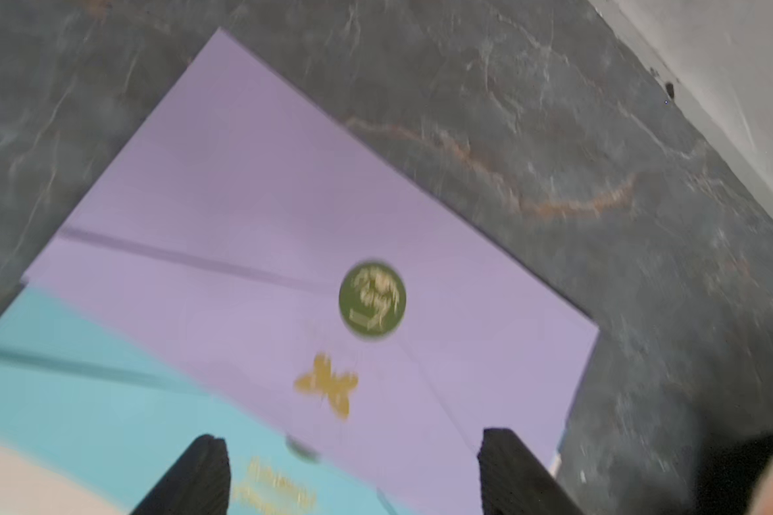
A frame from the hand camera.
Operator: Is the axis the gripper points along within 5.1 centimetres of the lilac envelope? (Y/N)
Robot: Y
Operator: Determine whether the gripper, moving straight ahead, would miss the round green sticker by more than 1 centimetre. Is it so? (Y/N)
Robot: Y
